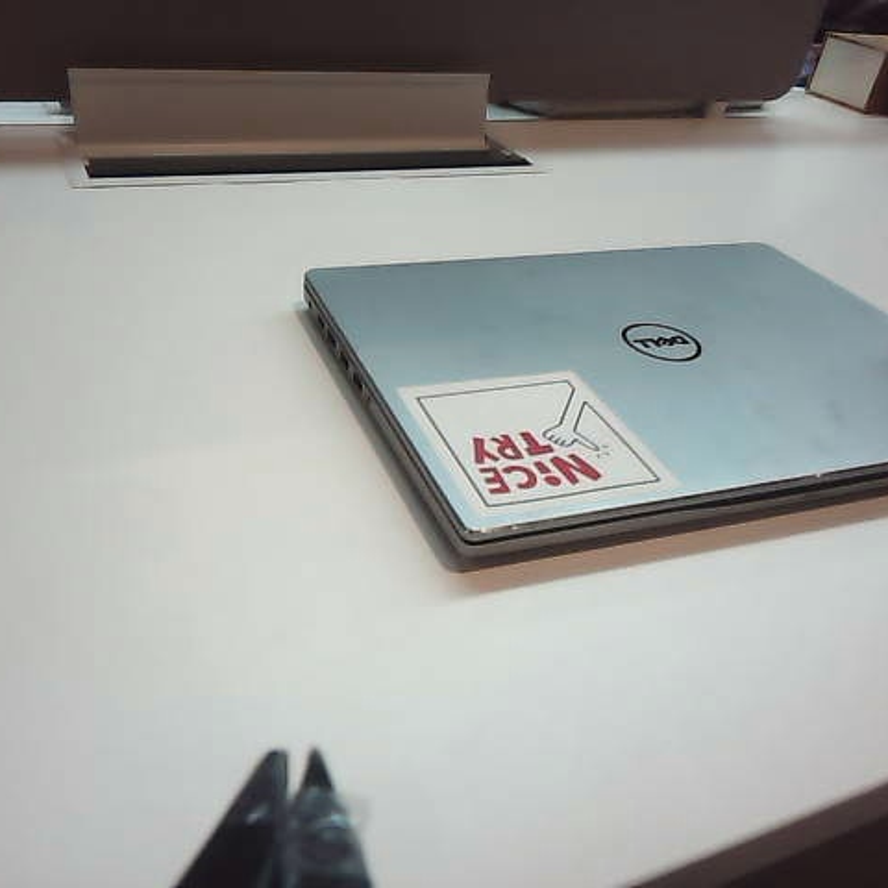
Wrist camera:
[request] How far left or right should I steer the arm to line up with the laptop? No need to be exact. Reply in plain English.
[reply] Relative to the jaws, the side-to-side position of the laptop is 10 cm to the right.
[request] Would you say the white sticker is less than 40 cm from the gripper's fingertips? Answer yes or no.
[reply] Yes.
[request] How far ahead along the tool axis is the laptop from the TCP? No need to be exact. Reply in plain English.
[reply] The gripper's remaining advance to be level with the laptop is 28 cm.
